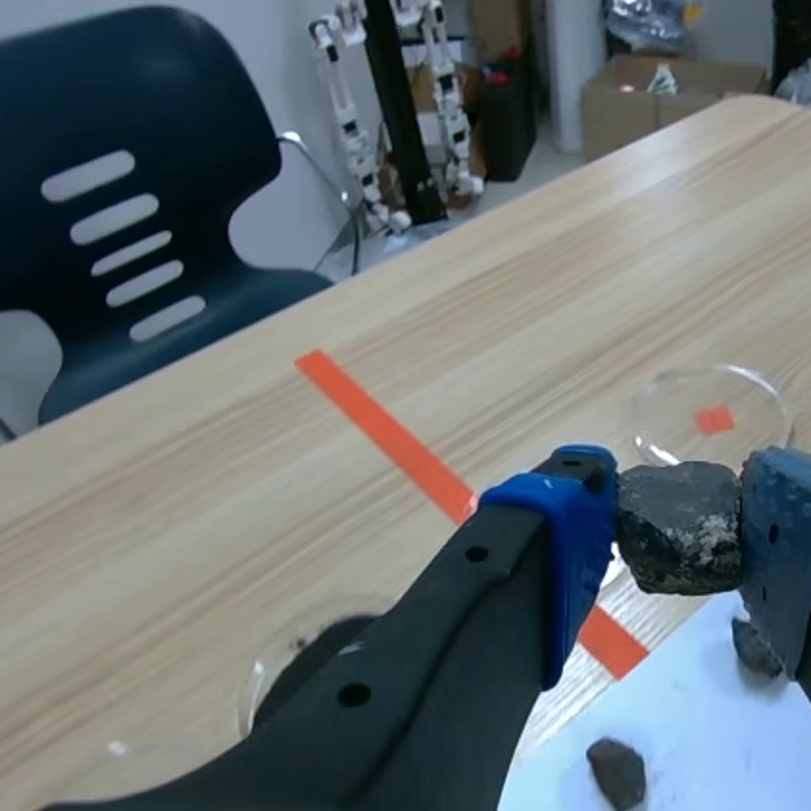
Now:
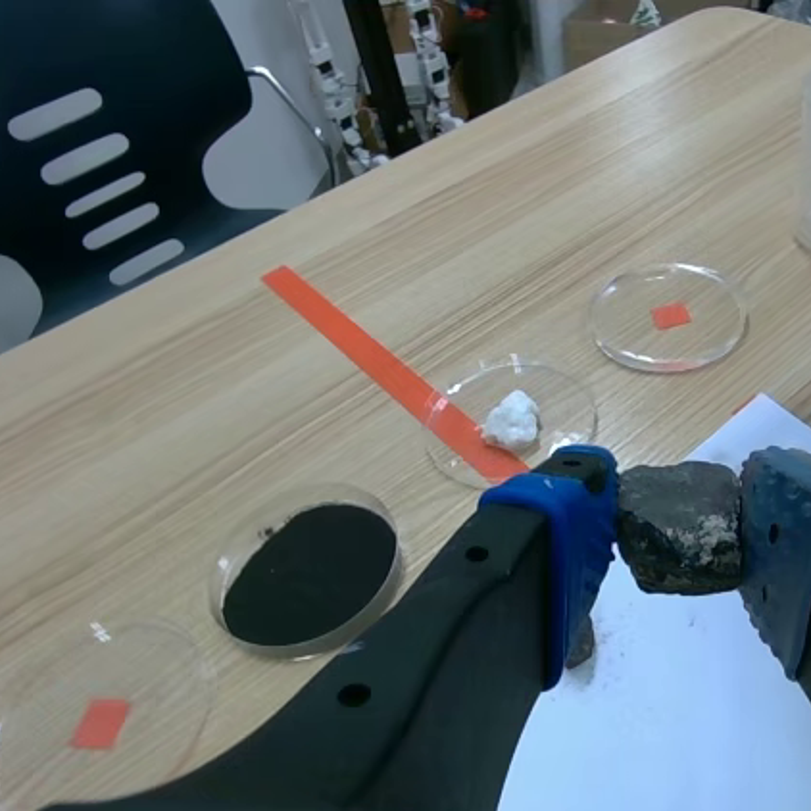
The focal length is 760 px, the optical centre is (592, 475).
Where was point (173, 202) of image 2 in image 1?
[198, 261]
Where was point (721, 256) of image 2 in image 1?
[762, 357]
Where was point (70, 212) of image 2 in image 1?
[95, 270]
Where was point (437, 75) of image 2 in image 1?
[457, 136]
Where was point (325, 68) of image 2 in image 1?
[350, 127]
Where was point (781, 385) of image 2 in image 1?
out of view
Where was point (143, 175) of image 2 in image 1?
[169, 234]
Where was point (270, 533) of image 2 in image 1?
[302, 645]
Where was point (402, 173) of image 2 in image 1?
[434, 257]
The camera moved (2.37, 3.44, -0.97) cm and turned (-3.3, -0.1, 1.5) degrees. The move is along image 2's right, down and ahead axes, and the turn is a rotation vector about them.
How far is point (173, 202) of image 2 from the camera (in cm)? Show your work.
Same point in image 1: (198, 261)
Lens distortion: small
Corrected for the turn = (198, 261) rotated by (3.3, 0.1, -1.5) degrees = (187, 224)
Disparity in y = 224 − 202 = 22 px
Pixels from centre = 224 − 475 = -251 px
Depth = (focal length × move down − pixels from centre × move ahead) / disparity = (760 × 3.44 − (-251) × (-0.97)) / 22 = (2614.4 − 243.47) / 22 = 2370.93 / 22 = 107.8 cm
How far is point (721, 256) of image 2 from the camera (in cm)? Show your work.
Same point in image 1: (762, 357)
Lens distortion: small
Corrected for the turn = (762, 357) rotated by (3.3, 0.1, -1.5) degrees = (761, 307)
Disparity in y = 307 − 256 = 51 px
Pixels from centre = 307 − 475 = -168 px
Depth = (focal length × move down − pixels from centre × move ahead) / disparity = (760 × 3.44 − (-168) × (-0.97)) / 51 = (2614.4 − 162.96) / 51 = 2451.44 / 51 = 48.1 cm
